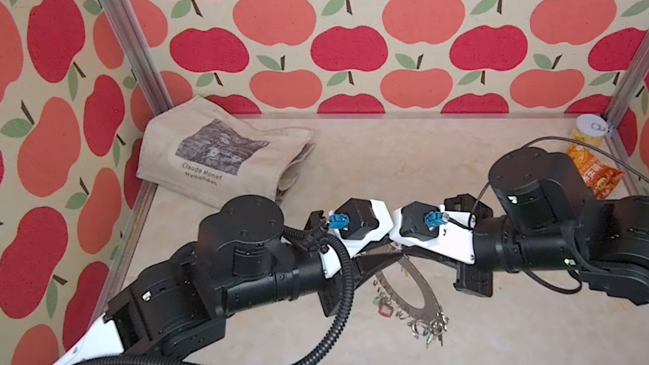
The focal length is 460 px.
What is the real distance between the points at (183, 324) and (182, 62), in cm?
90.1
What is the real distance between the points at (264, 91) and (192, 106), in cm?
18.8
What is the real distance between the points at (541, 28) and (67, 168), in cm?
104.5
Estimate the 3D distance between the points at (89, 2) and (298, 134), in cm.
51.9
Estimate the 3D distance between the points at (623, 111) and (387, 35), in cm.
65.9
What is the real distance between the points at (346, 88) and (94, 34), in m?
0.572
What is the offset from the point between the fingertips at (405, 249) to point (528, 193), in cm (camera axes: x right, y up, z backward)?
8.8, 8.1, 17.3
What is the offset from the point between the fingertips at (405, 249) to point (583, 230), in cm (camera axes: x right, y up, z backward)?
13.7, 4.9, 16.9
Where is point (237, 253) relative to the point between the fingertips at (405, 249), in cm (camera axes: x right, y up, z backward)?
-15.9, 2.9, 16.6
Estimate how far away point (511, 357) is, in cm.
84.5
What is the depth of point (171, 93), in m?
1.238
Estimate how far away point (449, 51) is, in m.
1.135
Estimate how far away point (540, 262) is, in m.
0.441
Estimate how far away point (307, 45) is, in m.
1.120
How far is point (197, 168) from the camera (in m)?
1.035
